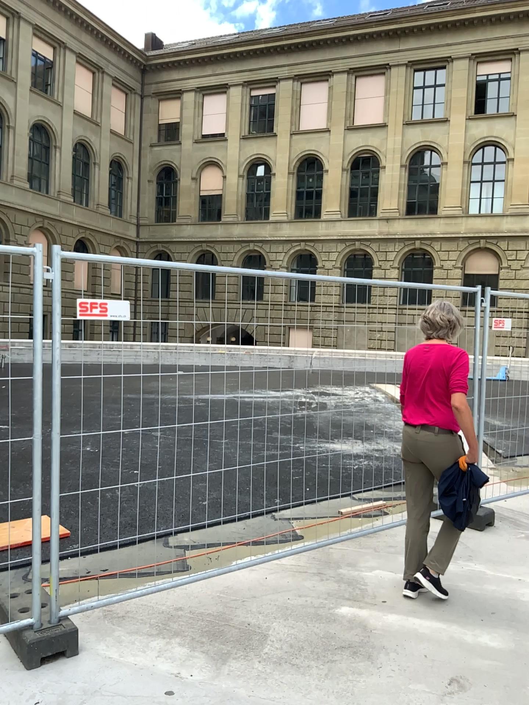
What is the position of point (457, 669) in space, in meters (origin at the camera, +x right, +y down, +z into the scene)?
(0.91, 1.51, 2.78)

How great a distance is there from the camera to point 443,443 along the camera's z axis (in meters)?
3.39

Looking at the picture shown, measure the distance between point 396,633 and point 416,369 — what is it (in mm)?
1437

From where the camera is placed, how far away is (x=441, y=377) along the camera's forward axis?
11.2 feet

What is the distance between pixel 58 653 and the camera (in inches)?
111

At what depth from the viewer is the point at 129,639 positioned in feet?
9.82

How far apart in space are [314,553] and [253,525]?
643 millimetres

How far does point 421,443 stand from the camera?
3383 mm

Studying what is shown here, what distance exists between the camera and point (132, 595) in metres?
3.46

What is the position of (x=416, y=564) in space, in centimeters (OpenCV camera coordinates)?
(90, 128, 351)

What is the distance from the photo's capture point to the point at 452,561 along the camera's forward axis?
4062 millimetres

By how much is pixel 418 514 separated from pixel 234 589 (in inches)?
47.2

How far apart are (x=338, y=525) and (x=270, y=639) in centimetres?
176

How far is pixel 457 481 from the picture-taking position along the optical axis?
346 cm

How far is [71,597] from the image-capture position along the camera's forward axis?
341 cm

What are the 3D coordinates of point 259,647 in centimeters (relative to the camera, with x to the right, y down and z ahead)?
(-3, 149, 295)
